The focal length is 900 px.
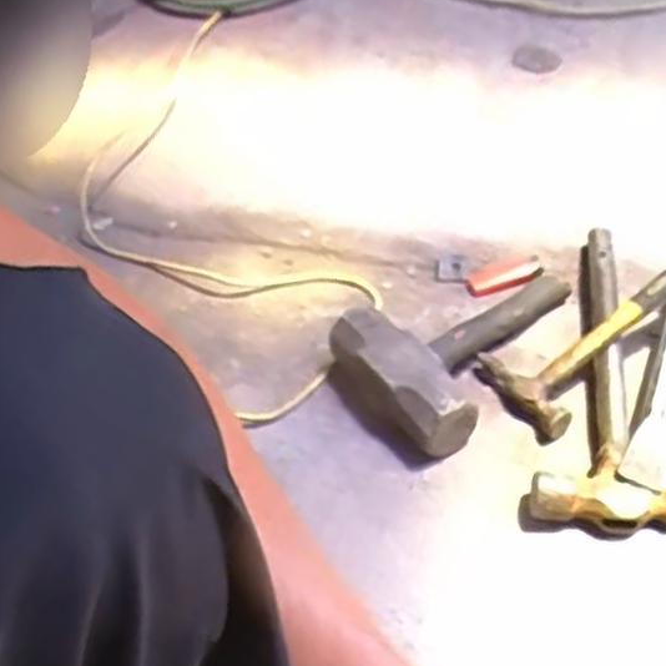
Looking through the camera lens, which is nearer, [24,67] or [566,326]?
[566,326]

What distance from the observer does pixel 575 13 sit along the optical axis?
45.32 inches

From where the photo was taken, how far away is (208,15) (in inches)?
46.18

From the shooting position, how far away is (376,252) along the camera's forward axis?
96.1 centimetres

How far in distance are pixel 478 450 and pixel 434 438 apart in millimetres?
56

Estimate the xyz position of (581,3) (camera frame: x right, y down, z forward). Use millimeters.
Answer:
(319, -423, 1163)

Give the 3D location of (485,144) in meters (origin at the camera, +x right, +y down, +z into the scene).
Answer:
(0.199, -0.245, 1.179)

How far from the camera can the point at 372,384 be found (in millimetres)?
803

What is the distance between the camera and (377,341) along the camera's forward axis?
0.810 m

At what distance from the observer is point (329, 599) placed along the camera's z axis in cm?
30.9

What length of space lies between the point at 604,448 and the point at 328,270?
0.366m

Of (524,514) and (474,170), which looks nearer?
(524,514)

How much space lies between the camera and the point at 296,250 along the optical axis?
0.984m

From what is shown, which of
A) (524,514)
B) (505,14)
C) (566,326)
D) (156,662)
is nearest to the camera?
(156,662)

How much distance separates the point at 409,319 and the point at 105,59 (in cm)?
60.3

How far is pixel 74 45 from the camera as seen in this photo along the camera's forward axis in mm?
1249

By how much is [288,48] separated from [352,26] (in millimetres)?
84

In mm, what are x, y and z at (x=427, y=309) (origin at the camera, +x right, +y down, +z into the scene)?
(96, -23, 918)

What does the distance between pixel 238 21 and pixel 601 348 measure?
65.0 centimetres

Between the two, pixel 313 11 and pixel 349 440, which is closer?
pixel 349 440

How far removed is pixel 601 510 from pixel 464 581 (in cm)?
12.7

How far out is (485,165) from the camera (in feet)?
3.948

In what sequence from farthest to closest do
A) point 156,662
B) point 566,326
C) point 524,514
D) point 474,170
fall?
point 474,170 > point 566,326 > point 524,514 > point 156,662
